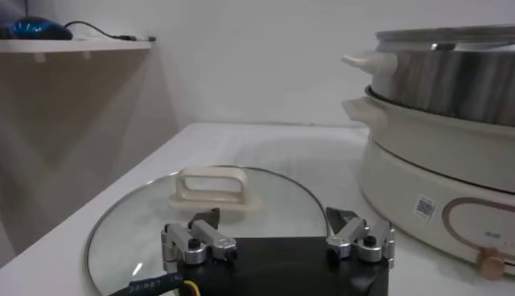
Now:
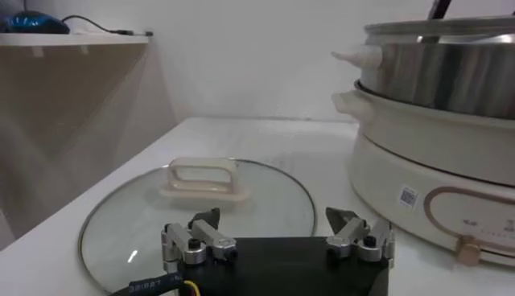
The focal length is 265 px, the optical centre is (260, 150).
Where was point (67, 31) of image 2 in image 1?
[70, 37]
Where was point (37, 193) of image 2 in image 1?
[36, 200]
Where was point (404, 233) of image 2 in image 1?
[421, 244]
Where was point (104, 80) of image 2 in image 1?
[105, 86]
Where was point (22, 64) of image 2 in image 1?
[23, 70]
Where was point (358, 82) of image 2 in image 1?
[369, 88]
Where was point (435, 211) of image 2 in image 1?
[455, 222]
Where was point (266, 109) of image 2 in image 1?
[270, 115]
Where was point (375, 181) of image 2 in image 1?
[389, 190]
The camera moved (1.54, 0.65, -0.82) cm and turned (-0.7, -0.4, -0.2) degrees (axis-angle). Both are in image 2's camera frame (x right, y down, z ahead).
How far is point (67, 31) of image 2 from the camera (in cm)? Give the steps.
Match in image 1: (70, 37)
Lens distortion: small
Without the rotation = (70, 37) rotated by (0.7, 0.4, 0.2) degrees = (72, 33)
Parallax in x = 72 - 67 = 5 px, too small to triangulate
Depth by eye: about 49.1 cm
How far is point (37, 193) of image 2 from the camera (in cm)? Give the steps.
Match in image 1: (36, 200)
Lens distortion: small
Without the rotation = (36, 200) rotated by (0.7, 0.4, 0.2) degrees = (39, 196)
Parallax in y = 196 - 193 = 3 px, too small to triangulate
Depth by eye: about 93.6 cm
